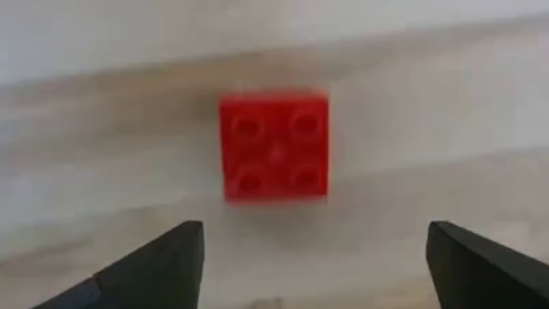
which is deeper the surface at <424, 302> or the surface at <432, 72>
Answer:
The surface at <424, 302>.
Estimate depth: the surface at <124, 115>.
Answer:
Maybe 0.144 m.
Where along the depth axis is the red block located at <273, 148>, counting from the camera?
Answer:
The camera is 0.137 m from the red block located at <273, 148>.
